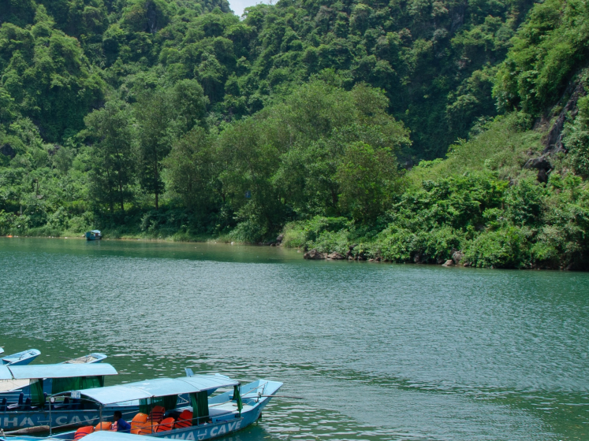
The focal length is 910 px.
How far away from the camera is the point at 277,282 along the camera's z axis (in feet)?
217

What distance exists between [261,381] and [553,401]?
32.9 feet

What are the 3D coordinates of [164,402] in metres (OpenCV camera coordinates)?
(-3.67, 5.12, 25.27)

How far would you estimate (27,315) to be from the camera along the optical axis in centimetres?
4661

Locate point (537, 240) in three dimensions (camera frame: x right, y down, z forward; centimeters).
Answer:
(1891, 160, 7851)

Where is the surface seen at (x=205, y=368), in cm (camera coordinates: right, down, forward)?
(-354, 580, 3547)

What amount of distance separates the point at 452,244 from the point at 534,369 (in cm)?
4600

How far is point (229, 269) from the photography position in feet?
246

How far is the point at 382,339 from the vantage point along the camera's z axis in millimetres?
43387

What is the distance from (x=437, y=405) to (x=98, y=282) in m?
36.0

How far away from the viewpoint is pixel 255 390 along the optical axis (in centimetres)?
2890

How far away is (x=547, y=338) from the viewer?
44.4m

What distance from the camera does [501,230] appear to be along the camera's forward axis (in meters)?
80.6

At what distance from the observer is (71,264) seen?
246 feet

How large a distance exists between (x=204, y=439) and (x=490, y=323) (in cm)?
2593

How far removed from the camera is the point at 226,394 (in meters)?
29.2

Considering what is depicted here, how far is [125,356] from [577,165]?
57825 millimetres
